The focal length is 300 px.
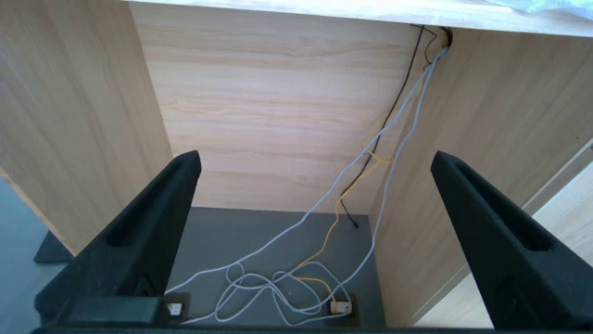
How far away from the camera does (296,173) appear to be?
1.071 metres

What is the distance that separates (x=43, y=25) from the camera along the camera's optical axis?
1.551 feet

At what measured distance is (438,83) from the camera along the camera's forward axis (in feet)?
2.419

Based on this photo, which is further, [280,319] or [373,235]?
[373,235]

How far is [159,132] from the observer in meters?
0.896

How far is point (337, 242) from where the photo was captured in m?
1.142

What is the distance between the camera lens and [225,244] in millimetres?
1109

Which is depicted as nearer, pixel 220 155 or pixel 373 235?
pixel 220 155

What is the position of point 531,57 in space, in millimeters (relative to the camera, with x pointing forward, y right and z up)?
(482, 359, 180)

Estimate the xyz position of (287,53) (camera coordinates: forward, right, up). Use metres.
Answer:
(0.770, -0.022, 0.300)

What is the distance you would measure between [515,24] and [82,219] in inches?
26.97

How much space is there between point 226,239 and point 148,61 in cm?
62.6

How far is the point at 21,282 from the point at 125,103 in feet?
2.260

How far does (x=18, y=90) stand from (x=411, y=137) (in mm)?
824

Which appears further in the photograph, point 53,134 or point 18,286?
point 18,286

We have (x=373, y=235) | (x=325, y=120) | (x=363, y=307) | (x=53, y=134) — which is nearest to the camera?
(x=53, y=134)

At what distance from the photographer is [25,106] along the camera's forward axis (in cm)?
44.6

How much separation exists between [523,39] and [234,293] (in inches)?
37.87

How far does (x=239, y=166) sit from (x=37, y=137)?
0.618m

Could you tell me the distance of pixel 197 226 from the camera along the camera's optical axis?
1141 millimetres

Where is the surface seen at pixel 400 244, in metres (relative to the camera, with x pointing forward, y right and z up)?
(0.911, 0.301, -0.200)

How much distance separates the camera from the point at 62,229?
537 mm

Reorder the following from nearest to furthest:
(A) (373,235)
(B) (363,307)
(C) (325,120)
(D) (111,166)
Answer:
(D) (111,166), (C) (325,120), (B) (363,307), (A) (373,235)
